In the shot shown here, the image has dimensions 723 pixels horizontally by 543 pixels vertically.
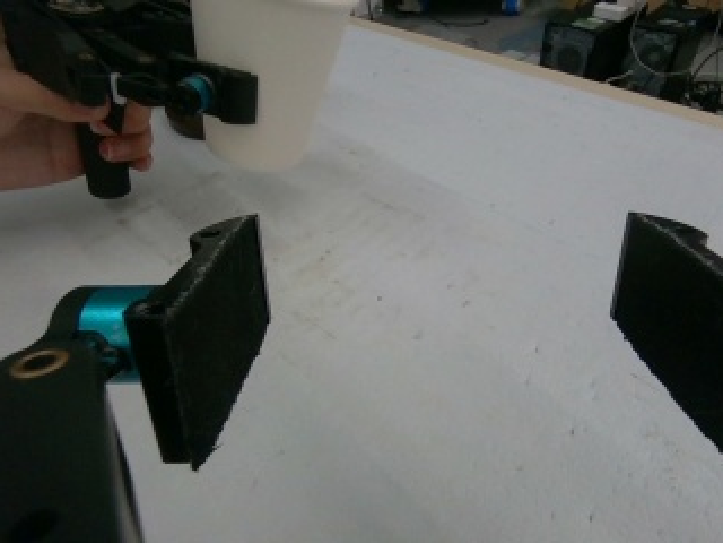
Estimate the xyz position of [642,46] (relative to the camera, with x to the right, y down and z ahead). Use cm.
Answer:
(85.5, -68.5, 141.7)

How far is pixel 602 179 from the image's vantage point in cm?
31.9

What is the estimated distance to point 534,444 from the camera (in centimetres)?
19.0

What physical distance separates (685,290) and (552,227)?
0.215m

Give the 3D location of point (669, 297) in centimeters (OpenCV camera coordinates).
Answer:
(5.8, 0.5, 8.7)

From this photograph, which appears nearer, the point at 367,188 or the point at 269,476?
the point at 269,476

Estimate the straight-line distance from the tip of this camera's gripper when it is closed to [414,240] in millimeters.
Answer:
179

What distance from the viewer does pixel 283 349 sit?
0.237 m

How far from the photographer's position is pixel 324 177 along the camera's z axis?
13.61 inches

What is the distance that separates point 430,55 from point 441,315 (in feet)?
1.181

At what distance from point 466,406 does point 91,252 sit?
23.6cm

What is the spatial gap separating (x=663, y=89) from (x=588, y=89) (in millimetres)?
1322

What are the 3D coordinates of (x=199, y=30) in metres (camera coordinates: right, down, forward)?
(-0.073, -0.110, 0.229)

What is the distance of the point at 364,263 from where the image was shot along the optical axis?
10.90 inches

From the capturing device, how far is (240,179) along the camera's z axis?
13.78 inches

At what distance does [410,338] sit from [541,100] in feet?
0.937

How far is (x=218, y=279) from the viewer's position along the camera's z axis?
0.297 feet

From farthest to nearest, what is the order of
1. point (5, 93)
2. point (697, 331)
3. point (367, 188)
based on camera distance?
point (367, 188), point (5, 93), point (697, 331)

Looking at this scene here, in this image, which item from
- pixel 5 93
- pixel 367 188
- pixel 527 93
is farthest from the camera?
pixel 527 93

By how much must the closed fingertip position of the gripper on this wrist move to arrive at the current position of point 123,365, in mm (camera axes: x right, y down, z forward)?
(-56, 8, -30)

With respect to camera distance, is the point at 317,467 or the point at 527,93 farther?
the point at 527,93

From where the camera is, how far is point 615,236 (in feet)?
0.909

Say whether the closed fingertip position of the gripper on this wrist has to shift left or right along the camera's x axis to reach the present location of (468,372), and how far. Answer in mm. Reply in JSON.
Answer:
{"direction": "right", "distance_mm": 30}

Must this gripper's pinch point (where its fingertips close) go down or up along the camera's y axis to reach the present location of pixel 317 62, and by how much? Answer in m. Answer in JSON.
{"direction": "up", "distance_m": 0.107}

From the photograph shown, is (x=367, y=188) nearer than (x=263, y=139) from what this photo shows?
No

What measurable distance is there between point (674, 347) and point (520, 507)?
0.373ft

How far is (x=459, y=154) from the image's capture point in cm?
35.5
